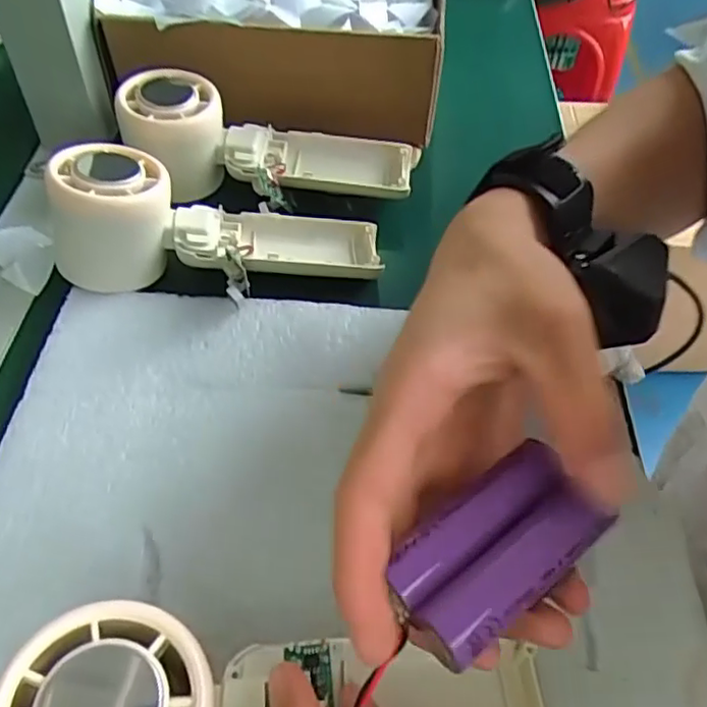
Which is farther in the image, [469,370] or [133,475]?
[133,475]

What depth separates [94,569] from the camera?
0.242 meters

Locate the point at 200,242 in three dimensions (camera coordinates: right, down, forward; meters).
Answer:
(-0.076, -0.055, 0.320)

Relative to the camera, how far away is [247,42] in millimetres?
366

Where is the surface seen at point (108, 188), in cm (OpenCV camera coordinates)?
(-11.2, -7.5, 29.6)

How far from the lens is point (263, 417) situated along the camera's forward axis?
283 mm

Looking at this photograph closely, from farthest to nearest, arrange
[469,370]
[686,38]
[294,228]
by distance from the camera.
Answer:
[686,38] > [294,228] > [469,370]

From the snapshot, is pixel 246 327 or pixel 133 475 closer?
pixel 133 475

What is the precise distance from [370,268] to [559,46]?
1.707 metres

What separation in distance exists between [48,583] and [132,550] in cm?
3.1

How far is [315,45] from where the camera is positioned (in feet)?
1.203

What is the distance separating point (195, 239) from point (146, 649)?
0.198 m

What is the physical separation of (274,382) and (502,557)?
0.478 ft

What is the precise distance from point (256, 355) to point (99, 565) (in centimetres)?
11.0

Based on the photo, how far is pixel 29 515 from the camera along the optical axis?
0.825ft

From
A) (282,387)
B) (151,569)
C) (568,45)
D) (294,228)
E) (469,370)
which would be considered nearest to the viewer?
(469,370)

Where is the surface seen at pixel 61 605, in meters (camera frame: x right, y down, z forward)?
(-0.106, 0.091, 0.234)

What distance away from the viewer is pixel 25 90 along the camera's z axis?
37.7 cm

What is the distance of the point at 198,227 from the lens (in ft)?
1.060

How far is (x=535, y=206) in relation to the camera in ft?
0.810

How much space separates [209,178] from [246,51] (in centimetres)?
7.5

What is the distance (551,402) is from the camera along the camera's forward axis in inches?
7.31

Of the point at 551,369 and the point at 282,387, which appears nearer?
the point at 551,369
